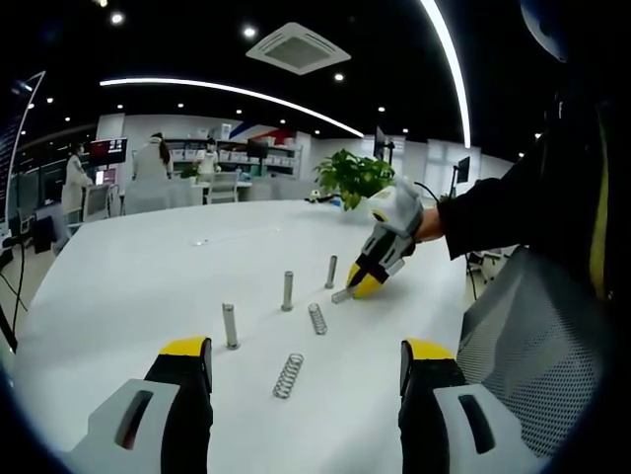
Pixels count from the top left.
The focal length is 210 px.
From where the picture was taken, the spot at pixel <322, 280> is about 38.7 cm away.
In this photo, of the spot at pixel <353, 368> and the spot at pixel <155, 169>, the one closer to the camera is the spot at pixel <353, 368>.
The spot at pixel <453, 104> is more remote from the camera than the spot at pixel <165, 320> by 235.0 cm.
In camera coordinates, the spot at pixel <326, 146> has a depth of 629.7 cm.
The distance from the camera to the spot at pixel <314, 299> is 32.4 cm.
